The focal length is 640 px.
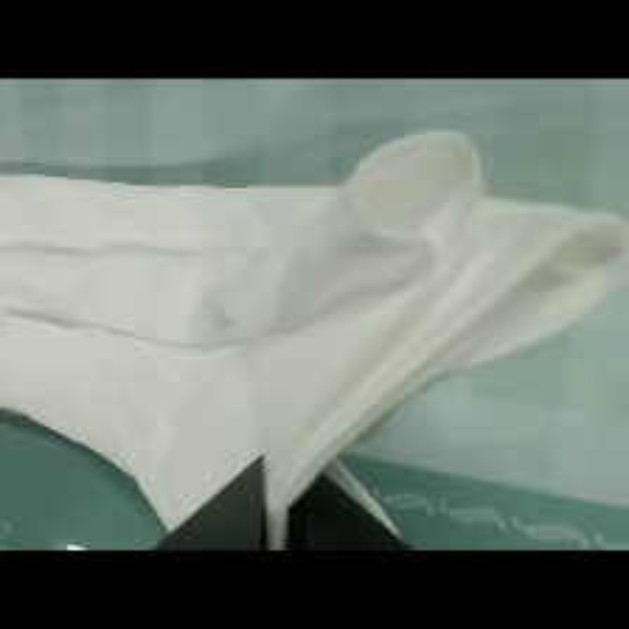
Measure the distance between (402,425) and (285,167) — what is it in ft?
0.49

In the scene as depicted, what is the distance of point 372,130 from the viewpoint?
30.9 centimetres

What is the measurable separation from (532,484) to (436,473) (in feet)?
0.15

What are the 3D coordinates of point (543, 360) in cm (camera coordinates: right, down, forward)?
(12.0, 0.5, 28.5)

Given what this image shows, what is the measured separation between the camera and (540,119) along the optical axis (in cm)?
26.6

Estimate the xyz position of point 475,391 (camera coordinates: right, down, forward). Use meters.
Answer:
(0.096, 0.020, 0.306)

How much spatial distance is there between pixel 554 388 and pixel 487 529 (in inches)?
3.06

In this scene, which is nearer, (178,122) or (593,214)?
(593,214)

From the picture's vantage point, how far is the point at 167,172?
15.14 inches

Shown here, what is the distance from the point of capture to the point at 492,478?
308mm

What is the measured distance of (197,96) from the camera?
1.181 ft

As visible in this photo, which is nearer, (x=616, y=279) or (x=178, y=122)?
(x=616, y=279)

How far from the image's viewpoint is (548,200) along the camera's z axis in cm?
27.1

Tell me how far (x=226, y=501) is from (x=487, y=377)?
184 mm

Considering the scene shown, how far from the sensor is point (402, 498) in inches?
13.25

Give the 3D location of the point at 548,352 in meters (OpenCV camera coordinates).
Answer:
(0.121, 0.001, 0.283)

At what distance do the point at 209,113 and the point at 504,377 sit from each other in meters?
0.21

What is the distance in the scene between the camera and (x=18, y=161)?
18.03 inches

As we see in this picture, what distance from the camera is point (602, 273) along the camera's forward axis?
261mm

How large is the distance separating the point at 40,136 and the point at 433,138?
0.28 m
